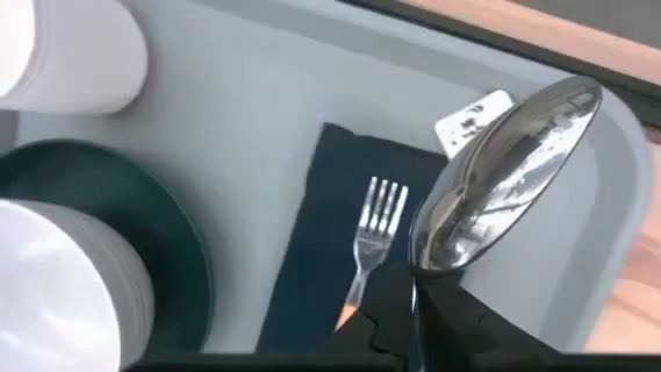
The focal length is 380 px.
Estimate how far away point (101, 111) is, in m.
0.25
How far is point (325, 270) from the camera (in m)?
0.27
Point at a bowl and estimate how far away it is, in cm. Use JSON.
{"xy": [58, 308], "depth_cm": 28.7}
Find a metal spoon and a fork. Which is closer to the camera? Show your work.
Metal spoon: pixel (511, 174), depth ≈ 9.8 cm
Fork: pixel (374, 227), depth ≈ 26.3 cm
Compare the depths: 9.8 < 26.3
Closer to the camera: metal spoon
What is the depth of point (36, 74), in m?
0.19
